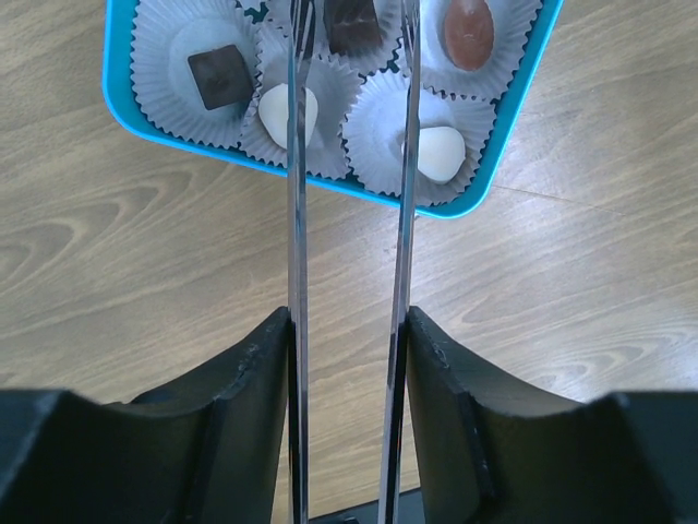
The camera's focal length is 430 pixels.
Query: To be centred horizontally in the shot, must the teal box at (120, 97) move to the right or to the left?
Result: right
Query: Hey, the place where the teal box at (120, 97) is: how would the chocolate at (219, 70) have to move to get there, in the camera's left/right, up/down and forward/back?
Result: left by 1.6 in, down by 0.9 in and back by 0.8 in
